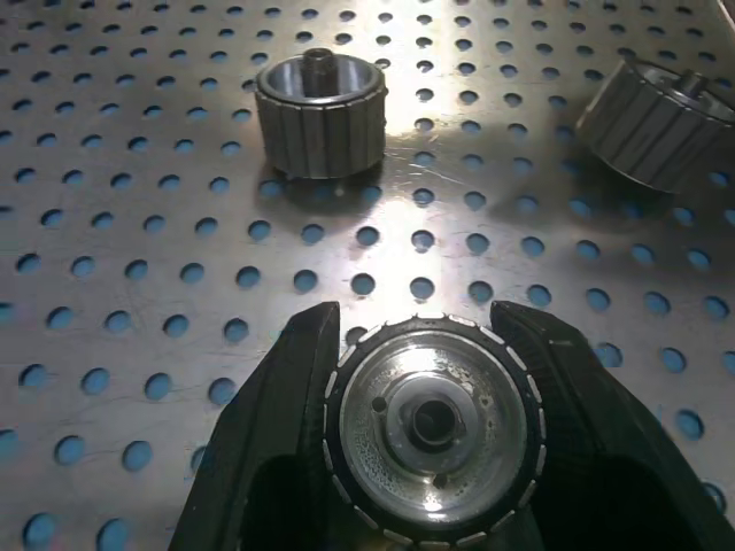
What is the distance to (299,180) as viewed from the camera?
13.7cm

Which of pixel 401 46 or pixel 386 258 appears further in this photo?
pixel 401 46

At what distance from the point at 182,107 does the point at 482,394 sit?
13.7 centimetres

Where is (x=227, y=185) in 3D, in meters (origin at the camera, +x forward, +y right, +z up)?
(0.137, -0.042, 0.028)

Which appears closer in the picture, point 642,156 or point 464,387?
point 464,387

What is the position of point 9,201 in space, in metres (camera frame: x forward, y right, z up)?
(0.132, -0.107, 0.023)

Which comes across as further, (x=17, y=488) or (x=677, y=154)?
(x=677, y=154)

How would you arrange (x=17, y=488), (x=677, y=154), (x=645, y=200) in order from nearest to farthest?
(x=17, y=488), (x=677, y=154), (x=645, y=200)

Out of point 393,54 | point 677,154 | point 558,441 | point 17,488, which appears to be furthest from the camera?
point 393,54

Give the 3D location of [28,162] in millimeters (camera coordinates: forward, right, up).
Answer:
(140, -107, 36)

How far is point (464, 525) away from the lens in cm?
7.3

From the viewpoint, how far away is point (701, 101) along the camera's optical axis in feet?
0.38

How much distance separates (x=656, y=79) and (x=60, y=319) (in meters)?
0.17

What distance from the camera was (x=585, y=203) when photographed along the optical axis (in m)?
0.13

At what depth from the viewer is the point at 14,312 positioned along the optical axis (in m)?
0.11

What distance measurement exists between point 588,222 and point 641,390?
50 mm

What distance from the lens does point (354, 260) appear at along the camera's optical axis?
0.404 ft

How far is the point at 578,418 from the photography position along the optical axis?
2.65 inches

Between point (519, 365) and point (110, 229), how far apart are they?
0.11m

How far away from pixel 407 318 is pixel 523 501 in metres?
0.04

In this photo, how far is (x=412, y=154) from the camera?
0.470 ft

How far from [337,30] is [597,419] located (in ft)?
0.55

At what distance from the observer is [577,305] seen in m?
0.12
